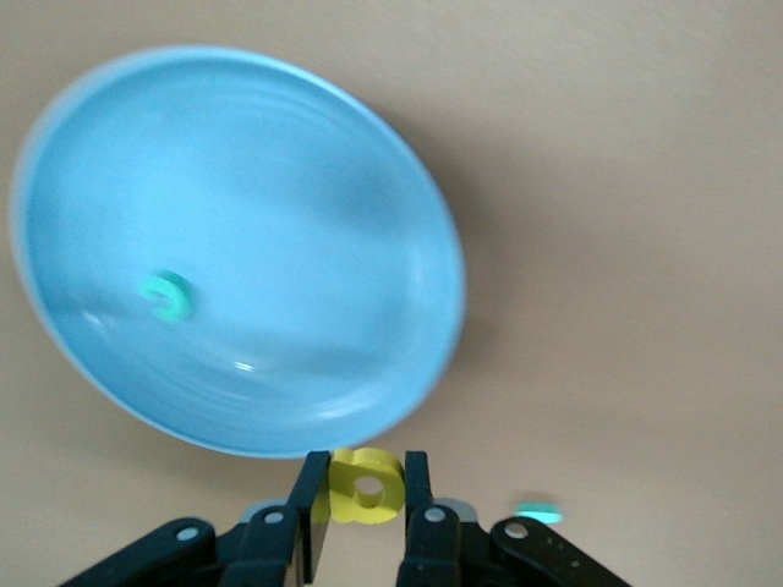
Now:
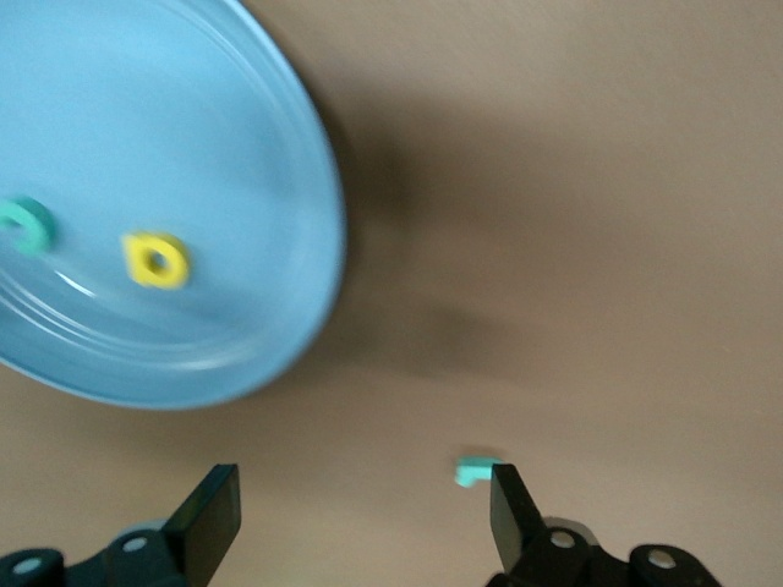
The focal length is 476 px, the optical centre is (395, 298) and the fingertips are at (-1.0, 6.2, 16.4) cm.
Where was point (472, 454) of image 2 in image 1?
[529, 500]
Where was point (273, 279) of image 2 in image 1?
[391, 325]
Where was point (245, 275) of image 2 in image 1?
[361, 331]
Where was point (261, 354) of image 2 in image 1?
[387, 396]
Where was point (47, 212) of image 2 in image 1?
[188, 283]
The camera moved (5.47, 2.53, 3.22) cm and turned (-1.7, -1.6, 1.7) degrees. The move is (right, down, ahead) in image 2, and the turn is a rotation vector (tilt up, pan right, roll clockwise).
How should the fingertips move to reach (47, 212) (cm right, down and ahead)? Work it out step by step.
In image 1: (188, 283)
Lens distortion: small
With the camera's turn undone = (188, 283) rotated by (1.7, 1.6, -1.7) degrees = (203, 275)
Shift in x = 203 - 47 = 156 px
Pixels from centre = 203 - 395 = -192 px
Depth = (focal length · move right - pixels from centre · move ahead) / shift = (476 · 5.47 - (-192) · 3.22) / 156 = (2603.72 - (-618.24)) / 156 = 3221.96 / 156 = 20.7 cm
Right of the camera ≈ -15.4 cm
Down from the camera ≈ -3.8 cm
From the fingertips = (right, down, depth) - fingertips = (-15.4, -3.8, 20.7) - (-1.0, 6.2, 16.4) = (-14.4, -10.0, 4.3) cm
Would closing now pinch that exact spot? no
